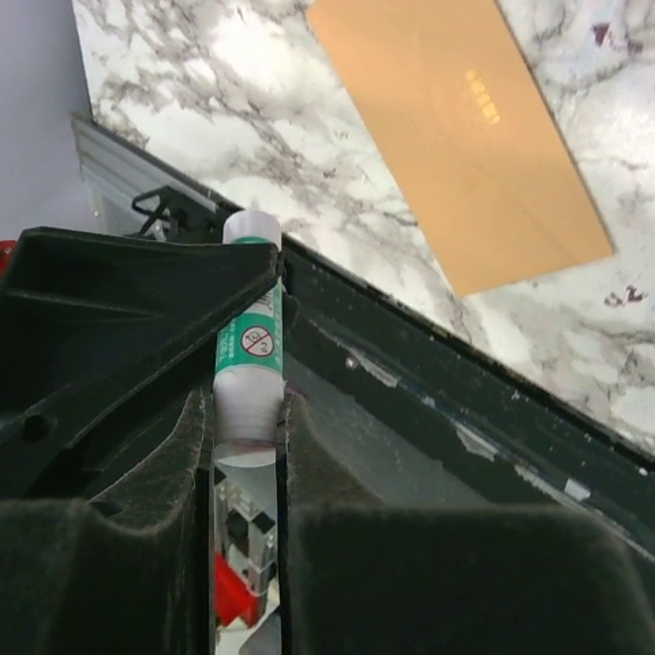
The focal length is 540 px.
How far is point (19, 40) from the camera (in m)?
0.586
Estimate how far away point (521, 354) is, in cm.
36.6
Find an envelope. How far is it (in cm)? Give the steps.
Position in the image: (437, 81)
Edges: (388, 165), (537, 90)
Apparent size = √((537 − 388)² + (165 − 90)²) = 167 px
Real size ≈ 10.6 cm
Depth = focal length × real size / apparent size = 540 × 10.6 / 167 = 34.3 cm
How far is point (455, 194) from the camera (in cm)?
34.1
